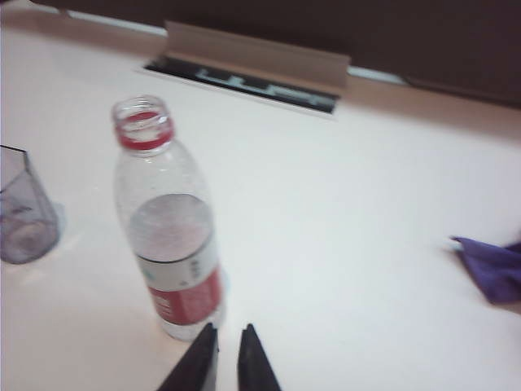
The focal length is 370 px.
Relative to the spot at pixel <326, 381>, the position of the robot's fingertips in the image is higher.
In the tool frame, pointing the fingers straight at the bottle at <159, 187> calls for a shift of 6 centimetres to the left and 3 centimetres down.
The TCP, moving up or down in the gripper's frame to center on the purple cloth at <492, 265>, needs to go 18 centimetres down.
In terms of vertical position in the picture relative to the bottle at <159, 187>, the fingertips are further down.
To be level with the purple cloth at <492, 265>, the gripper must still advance 23 centimetres.
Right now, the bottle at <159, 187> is 15 centimetres from the gripper tips.
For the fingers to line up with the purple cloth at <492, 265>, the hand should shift 24 centimetres to the right.
